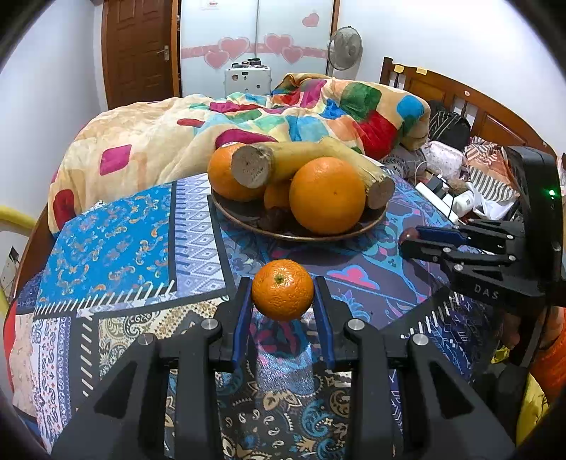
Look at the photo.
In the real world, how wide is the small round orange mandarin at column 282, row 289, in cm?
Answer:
3.2 cm
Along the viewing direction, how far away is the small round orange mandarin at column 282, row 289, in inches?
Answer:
3.9 in
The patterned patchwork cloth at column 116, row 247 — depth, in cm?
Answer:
17.5 cm
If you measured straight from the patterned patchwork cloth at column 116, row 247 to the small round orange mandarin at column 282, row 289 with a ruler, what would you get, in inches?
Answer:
7.4 in
